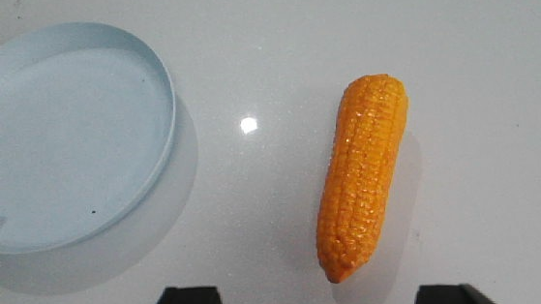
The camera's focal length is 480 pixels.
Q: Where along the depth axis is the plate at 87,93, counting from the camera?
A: about 37.0 centimeters
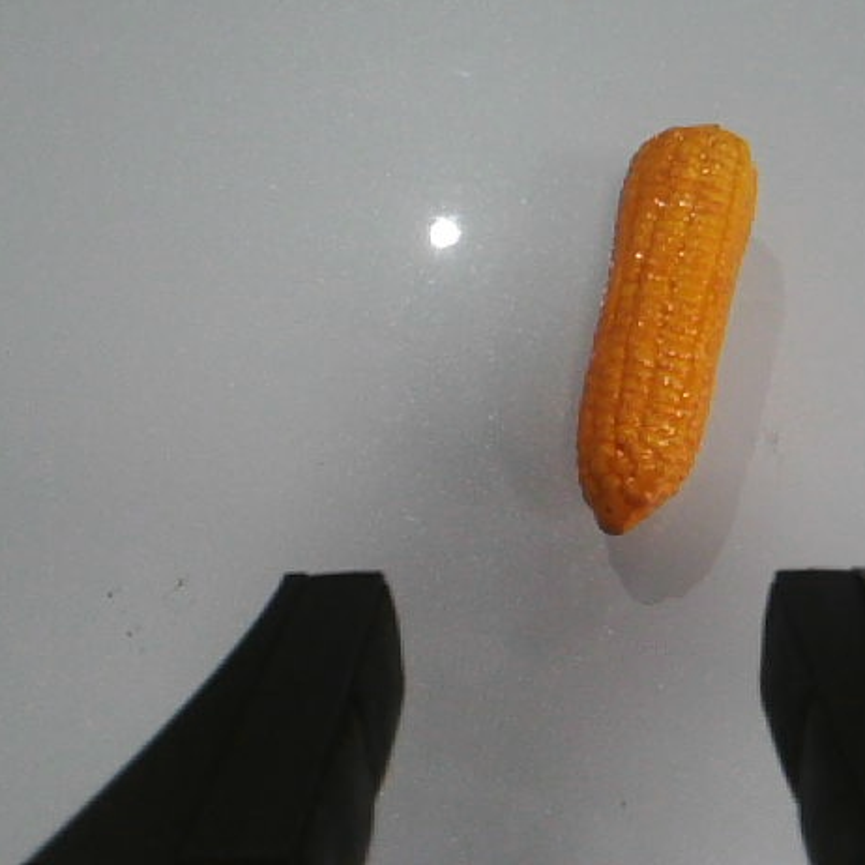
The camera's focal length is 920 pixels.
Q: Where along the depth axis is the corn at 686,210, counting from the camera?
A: about 28.5 centimeters
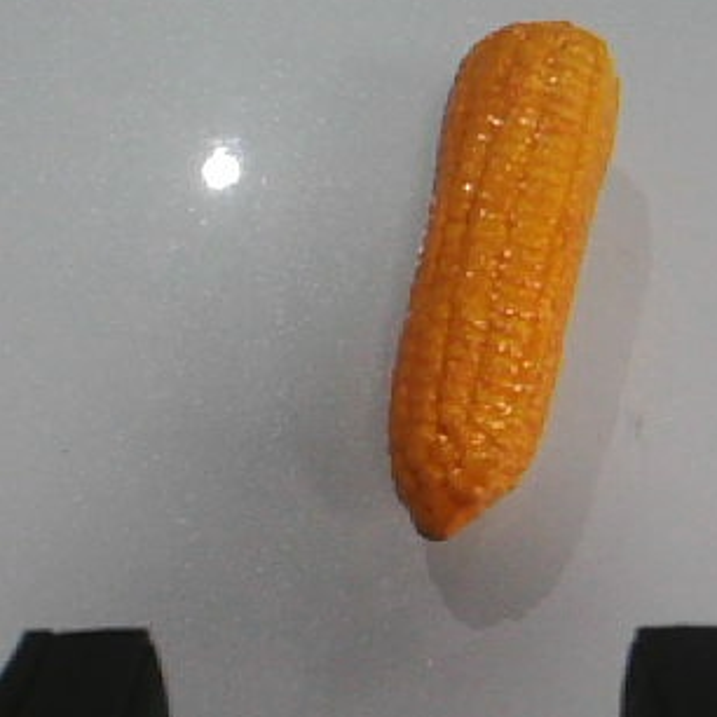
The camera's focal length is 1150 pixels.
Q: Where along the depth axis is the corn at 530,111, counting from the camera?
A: about 28.1 centimeters
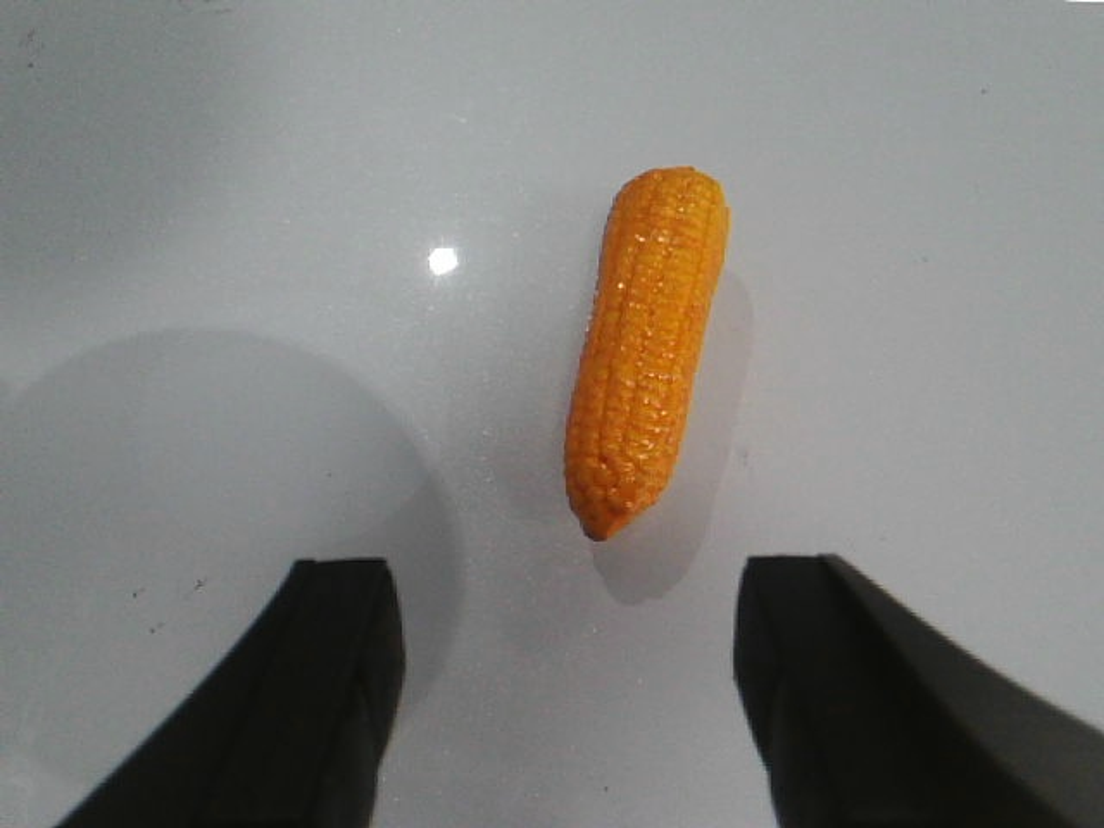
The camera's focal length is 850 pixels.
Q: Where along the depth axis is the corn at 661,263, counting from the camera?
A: about 28.6 centimeters
